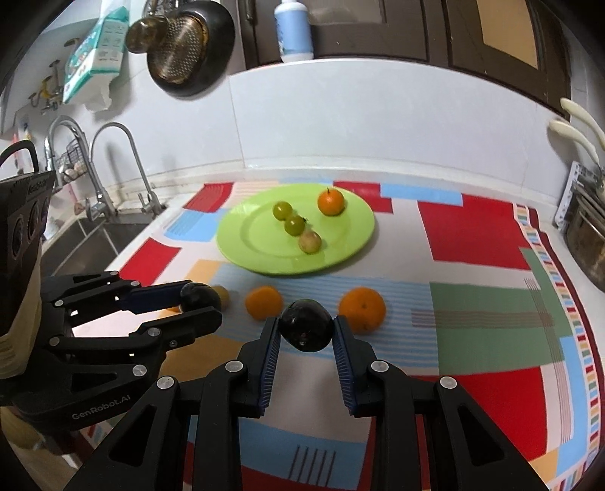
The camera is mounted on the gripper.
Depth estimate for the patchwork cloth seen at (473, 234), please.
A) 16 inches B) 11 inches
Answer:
B) 11 inches
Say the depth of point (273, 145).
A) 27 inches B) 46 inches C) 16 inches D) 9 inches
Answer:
C) 16 inches
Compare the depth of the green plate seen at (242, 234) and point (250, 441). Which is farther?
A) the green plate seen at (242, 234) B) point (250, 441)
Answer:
A) the green plate seen at (242, 234)
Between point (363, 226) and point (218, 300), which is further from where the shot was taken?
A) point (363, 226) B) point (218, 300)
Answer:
A) point (363, 226)
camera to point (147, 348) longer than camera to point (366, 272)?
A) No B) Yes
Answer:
A) No
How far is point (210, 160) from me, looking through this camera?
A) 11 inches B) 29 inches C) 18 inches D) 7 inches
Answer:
C) 18 inches
